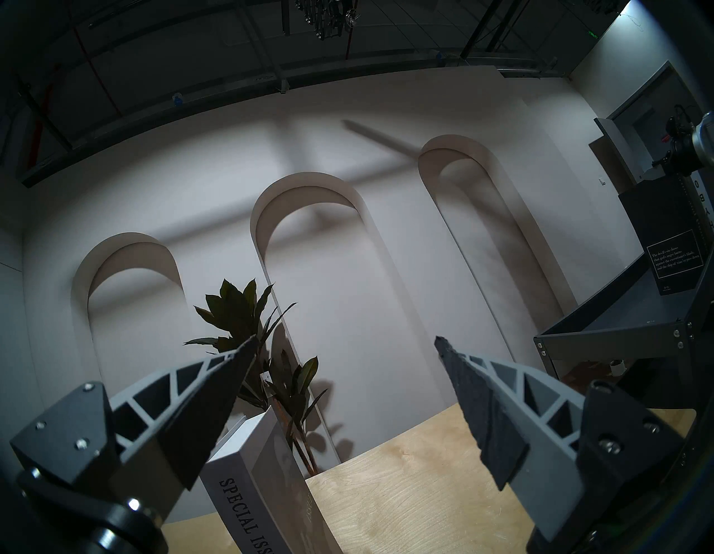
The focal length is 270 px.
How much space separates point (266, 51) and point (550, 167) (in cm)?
281.7

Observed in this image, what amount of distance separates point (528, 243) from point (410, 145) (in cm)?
129.4

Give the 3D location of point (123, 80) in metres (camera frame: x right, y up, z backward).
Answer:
(-2.793, 2.395, -2.588)

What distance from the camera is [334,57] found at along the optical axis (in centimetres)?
367.9

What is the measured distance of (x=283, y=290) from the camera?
1.83 metres

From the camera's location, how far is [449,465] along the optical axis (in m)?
0.48

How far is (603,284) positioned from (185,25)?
5022mm

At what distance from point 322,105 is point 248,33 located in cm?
137.1

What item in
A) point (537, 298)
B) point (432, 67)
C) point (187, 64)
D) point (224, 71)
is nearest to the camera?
point (537, 298)

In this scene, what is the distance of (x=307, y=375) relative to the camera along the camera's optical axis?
146.7 cm

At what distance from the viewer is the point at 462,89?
233.9 centimetres

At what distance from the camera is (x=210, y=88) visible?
1925 mm

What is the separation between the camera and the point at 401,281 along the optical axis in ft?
5.77

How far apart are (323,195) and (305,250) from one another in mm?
471

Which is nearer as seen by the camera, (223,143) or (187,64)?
(223,143)

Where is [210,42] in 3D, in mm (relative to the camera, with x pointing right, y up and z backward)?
(-1710, 2854, -2757)

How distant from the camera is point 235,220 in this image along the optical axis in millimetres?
1712

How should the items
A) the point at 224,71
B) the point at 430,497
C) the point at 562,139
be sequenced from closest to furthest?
the point at 430,497, the point at 562,139, the point at 224,71

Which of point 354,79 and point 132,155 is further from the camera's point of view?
point 354,79

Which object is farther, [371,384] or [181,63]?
[181,63]

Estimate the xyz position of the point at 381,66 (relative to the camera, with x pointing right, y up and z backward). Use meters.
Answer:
(0.286, 1.895, -2.258)

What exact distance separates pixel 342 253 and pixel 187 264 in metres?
1.01

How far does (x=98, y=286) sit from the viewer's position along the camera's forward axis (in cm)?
164.0
